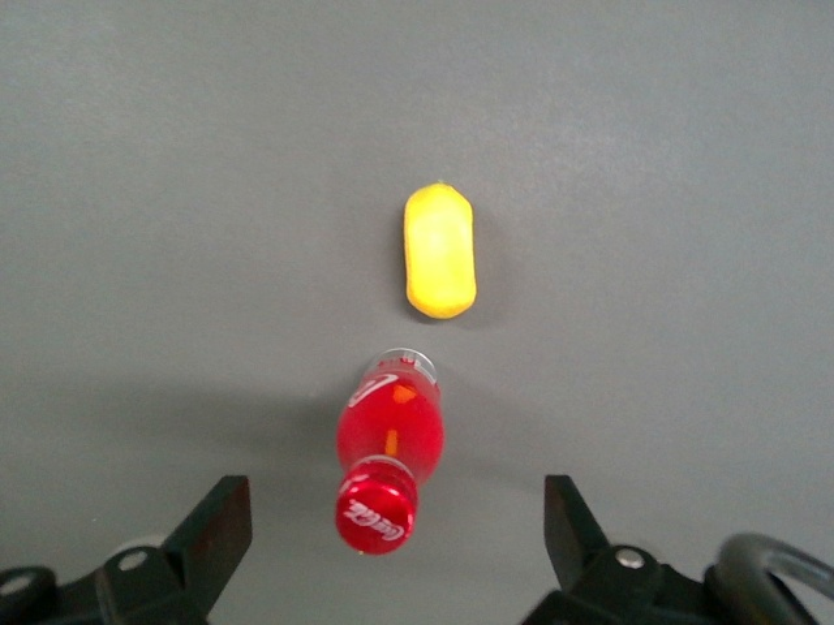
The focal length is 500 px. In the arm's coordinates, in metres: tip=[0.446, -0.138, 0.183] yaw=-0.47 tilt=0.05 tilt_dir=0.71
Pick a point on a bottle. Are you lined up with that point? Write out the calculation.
Bottle: at (388, 435)
Where the gripper would land: (395, 455)
Error right in the image ≈ -0.004 m
Error up in the image ≈ -0.001 m
Image right, in the arm's axes = (cos(yaw), sin(yaw)) = (cos(-0.47), sin(-0.47)) = (0.892, -0.453)
Image up, in the arm's axes = (-sin(yaw), cos(yaw)) = (0.453, 0.892)
Move = error right × image right + error up × image up = -0.004 × (0.892, -0.453) + (-0.001) × (0.453, 0.892) = (-0.004, 0.001) m
Goal = tip + move = (0.446, -0.138) + (-0.004, 0.001) = (0.442, -0.137) m
Length of the move = √((-0.004)² + 0.001²) = 0.004 m
Lined up (within 0.02 m)? 0.004 < 0.02, so yes
